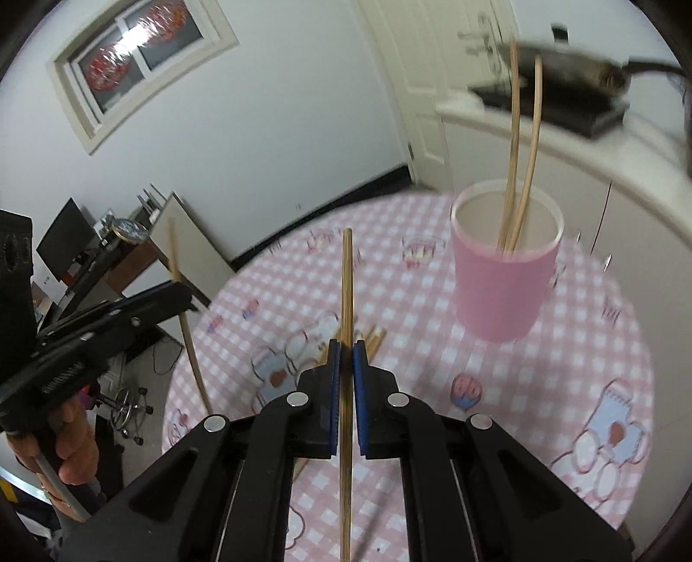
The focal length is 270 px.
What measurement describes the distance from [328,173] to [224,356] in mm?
1469

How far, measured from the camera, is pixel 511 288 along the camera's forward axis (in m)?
0.144

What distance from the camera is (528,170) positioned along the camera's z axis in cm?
14.7

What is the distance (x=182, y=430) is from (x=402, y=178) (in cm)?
183.4

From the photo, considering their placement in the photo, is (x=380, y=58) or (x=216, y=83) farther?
(x=380, y=58)

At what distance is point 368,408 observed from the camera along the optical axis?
7.9 cm

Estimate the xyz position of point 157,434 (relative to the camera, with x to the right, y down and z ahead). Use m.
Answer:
(-1.069, 0.866, 1.062)

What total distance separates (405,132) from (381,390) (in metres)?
1.721

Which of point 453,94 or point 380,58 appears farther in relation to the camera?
point 380,58

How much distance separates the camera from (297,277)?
1.141ft

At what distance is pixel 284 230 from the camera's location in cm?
167.3

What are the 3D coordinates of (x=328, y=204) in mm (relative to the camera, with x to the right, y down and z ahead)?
(-107, -502, 1677)

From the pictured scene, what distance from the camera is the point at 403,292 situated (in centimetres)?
27.2

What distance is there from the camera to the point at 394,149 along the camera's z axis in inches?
62.97

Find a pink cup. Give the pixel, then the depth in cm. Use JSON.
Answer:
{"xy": [504, 277], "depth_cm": 13.9}

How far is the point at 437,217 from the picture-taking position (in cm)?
32.9

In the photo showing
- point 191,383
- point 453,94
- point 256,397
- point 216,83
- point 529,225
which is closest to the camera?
point 529,225

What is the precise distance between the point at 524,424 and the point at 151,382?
1.921m

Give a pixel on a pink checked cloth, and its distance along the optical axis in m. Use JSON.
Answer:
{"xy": [433, 368], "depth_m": 0.210}
